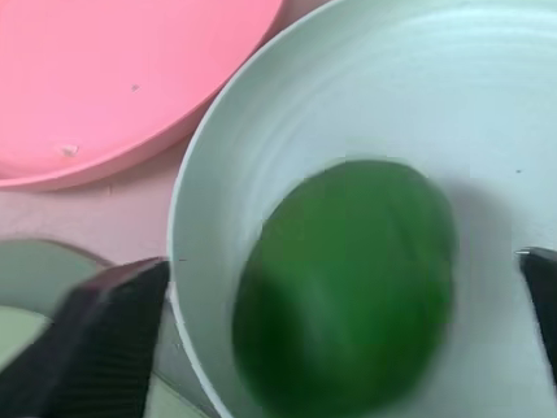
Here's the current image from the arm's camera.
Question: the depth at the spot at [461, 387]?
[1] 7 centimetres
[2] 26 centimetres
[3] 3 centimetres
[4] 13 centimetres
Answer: [4]

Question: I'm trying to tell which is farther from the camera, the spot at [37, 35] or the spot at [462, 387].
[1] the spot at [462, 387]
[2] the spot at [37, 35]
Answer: [2]

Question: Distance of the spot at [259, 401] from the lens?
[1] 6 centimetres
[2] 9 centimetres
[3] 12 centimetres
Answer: [3]

